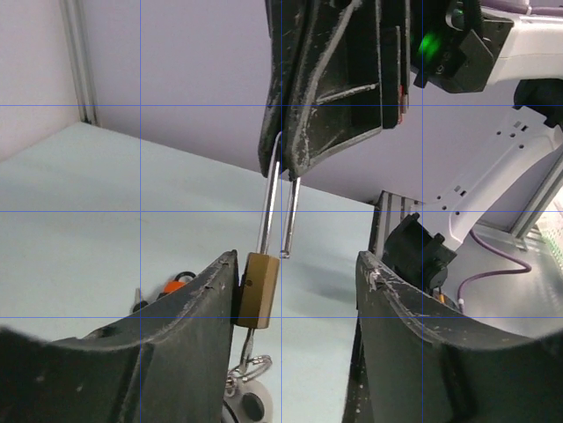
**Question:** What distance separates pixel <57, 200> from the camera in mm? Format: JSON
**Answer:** {"result_mm": 673}

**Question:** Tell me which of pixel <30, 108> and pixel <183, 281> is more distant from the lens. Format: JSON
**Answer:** {"result": "pixel <30, 108>"}

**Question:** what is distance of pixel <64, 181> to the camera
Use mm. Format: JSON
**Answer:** {"result_mm": 716}

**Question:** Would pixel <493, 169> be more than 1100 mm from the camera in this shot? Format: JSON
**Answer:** {"result": false}

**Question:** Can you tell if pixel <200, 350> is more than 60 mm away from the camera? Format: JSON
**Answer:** {"result": true}

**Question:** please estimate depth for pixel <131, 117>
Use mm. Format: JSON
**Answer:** {"result_mm": 923}

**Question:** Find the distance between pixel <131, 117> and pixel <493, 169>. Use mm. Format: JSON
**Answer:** {"result_mm": 796}

